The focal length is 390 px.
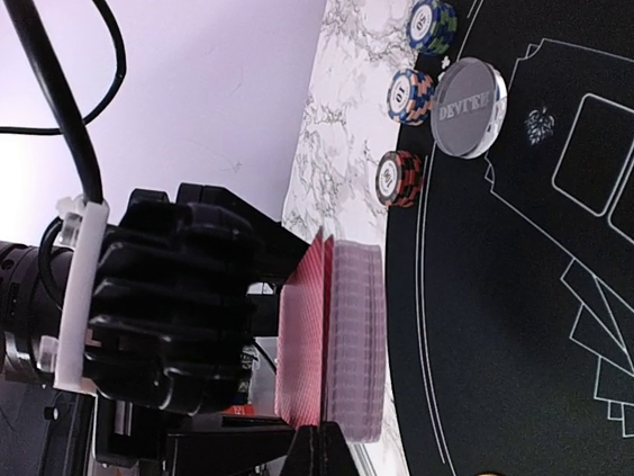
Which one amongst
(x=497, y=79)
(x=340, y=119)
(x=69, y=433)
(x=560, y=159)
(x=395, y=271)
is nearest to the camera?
(x=560, y=159)

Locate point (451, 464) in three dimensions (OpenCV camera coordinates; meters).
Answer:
(0.082, 0.137, 0.198)

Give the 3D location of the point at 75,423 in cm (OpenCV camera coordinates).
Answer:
(-320.8, 245.6, 405.4)

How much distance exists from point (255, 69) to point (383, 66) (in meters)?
0.315

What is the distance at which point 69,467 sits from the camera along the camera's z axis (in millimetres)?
3453

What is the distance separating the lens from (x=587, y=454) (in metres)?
0.116

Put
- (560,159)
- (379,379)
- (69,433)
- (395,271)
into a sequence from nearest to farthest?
(379,379) < (560,159) < (395,271) < (69,433)

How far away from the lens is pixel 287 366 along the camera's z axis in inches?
5.53

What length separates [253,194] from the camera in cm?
69.7

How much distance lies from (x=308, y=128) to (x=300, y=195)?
0.097 meters

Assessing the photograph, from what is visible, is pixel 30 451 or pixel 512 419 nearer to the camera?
pixel 512 419

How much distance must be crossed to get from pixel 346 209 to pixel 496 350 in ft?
0.782

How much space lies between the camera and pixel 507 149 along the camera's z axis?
0.599 ft

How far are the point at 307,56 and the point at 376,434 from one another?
59.3cm

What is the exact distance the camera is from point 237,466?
0.119 meters

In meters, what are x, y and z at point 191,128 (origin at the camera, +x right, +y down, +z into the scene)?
(-0.208, -0.182, 0.605)

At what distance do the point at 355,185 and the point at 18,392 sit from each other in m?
5.682

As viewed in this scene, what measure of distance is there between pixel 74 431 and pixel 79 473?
593 mm

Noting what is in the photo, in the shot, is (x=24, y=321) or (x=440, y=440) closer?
(x=24, y=321)

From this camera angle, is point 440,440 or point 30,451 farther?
point 30,451

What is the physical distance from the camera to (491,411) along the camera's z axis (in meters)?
0.176

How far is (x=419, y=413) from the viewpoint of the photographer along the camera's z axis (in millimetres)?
237

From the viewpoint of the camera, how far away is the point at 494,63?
190 mm
